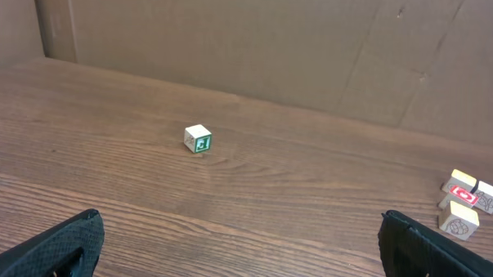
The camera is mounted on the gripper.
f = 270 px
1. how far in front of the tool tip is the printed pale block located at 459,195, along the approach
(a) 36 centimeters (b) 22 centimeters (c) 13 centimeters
(b)
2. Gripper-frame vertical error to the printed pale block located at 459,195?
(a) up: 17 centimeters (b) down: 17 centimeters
(b)
